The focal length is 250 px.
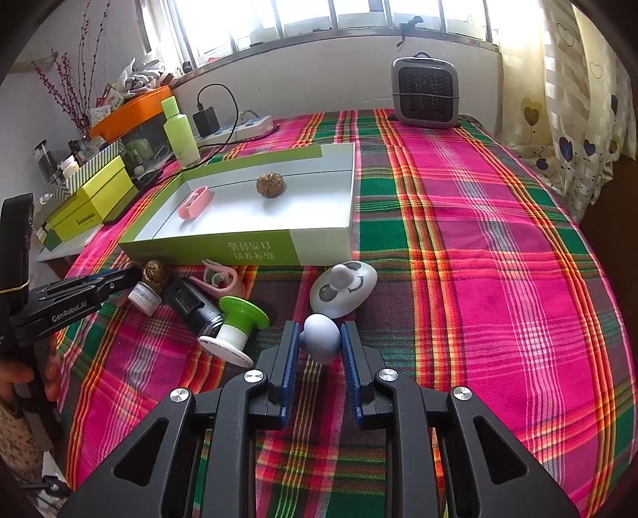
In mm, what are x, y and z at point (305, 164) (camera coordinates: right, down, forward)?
(-14, -119, 266)

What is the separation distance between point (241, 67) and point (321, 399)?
746 millimetres

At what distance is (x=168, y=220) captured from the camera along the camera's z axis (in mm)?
273

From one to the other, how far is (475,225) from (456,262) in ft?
0.171

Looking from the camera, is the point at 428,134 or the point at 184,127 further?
the point at 184,127

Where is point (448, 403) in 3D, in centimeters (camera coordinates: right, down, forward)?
(4.3, 4.4, 6.2)

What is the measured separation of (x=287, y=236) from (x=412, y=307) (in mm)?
91

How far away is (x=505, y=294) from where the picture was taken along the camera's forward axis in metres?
0.131

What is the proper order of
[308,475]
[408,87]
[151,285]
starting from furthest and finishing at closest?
[408,87] → [151,285] → [308,475]

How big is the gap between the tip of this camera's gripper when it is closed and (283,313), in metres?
0.038

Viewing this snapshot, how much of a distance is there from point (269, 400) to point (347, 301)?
74mm

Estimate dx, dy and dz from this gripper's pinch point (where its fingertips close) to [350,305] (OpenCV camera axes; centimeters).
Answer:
(1.7, -1.6, 0.3)

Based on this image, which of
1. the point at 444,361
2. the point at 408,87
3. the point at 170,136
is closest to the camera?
the point at 444,361

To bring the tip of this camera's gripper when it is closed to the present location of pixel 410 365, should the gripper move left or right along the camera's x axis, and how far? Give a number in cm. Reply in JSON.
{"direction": "right", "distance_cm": 5.0}

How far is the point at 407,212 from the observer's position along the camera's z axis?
20.0 cm

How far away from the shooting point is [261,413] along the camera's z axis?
64mm

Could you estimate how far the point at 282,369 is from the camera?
82mm

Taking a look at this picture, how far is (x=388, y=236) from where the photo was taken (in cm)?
18.6

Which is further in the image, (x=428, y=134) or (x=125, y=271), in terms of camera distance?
(x=428, y=134)

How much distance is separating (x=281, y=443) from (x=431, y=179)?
0.268m

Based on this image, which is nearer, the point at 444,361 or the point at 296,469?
the point at 296,469

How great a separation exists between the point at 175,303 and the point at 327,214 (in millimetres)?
147

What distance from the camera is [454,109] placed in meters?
0.307

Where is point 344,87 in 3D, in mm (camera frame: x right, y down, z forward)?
(70, -464, 507)

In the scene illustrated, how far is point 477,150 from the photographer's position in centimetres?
28.0

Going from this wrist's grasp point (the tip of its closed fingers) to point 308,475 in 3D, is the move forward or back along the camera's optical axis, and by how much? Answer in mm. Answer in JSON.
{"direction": "back", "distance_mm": 40}

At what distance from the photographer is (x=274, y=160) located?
0.268 m
